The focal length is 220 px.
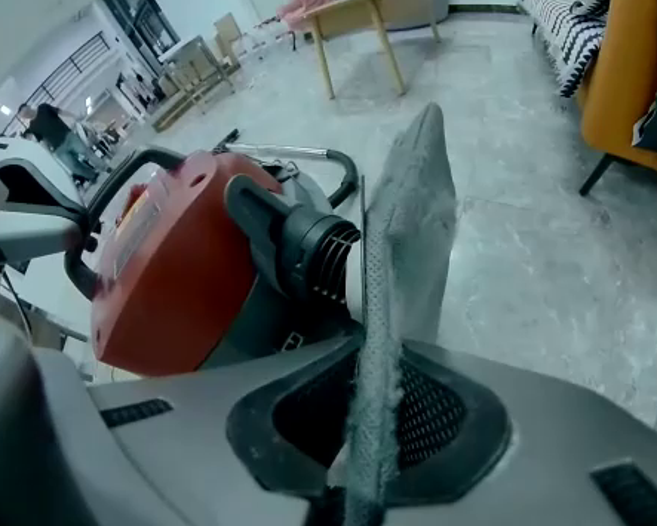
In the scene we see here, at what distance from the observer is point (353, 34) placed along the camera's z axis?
174.0 cm

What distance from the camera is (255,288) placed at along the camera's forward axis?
15.1 centimetres

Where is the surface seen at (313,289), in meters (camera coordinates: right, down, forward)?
(-0.009, 0.015, 0.131)

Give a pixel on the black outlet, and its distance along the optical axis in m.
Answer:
(304, 243), 0.126 m

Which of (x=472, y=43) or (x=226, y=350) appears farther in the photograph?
(x=472, y=43)

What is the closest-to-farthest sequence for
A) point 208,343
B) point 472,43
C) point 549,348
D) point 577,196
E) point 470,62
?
point 208,343
point 549,348
point 577,196
point 470,62
point 472,43

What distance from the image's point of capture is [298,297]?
139mm

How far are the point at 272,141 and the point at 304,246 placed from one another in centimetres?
114.8

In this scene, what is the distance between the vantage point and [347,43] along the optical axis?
61.98 inches

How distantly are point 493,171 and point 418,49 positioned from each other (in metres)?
1.26

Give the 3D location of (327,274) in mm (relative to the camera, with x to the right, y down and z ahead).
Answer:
(-1, 7, 124)

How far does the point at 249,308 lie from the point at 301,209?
2.94 inches

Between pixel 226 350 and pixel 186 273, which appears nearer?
pixel 186 273

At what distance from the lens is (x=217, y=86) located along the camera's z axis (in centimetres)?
281.9

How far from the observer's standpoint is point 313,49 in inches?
74.19

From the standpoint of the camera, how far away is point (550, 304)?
12.81 inches

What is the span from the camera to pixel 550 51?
0.28m

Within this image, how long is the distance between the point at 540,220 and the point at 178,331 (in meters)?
0.66
